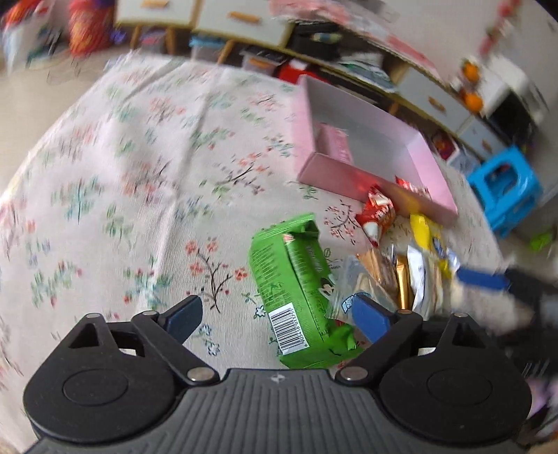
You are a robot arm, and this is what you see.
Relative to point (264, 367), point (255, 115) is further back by 141 millimeters.
